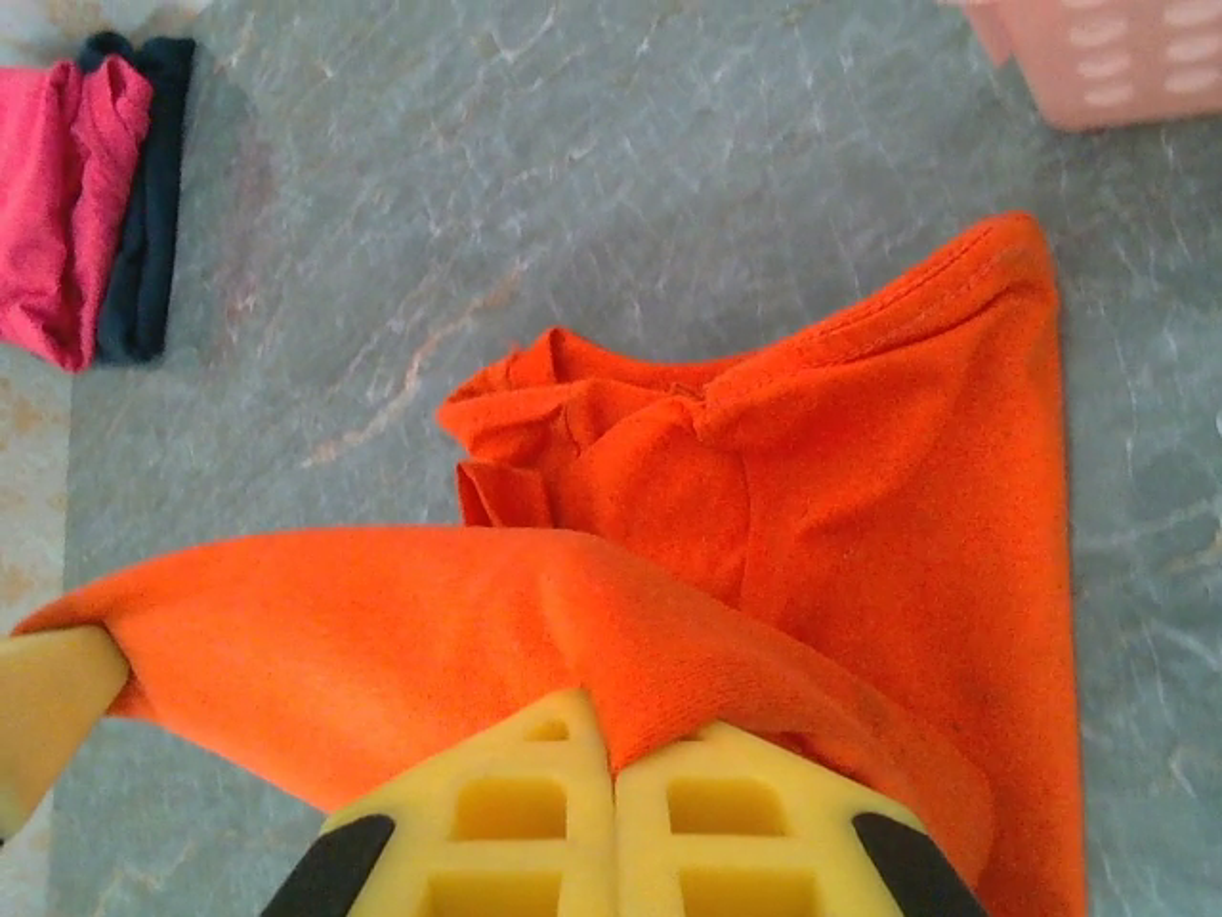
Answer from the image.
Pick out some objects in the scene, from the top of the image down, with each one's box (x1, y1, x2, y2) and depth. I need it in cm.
- pink plastic basket: [947, 0, 1222, 130], 15.4 cm
- dark blue folded cloth: [76, 32, 197, 365], 49.4 cm
- pink folded cloth: [0, 57, 153, 371], 47.3 cm

